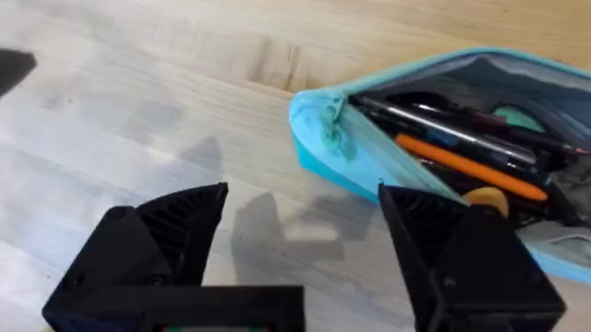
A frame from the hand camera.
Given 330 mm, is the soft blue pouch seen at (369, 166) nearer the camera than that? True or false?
True

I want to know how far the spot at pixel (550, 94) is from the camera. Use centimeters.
21.1

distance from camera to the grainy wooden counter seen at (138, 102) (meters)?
0.337

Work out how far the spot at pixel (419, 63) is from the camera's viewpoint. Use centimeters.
20.0

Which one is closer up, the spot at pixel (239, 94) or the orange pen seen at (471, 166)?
orange pen seen at (471, 166)

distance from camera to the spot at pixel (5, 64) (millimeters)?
371

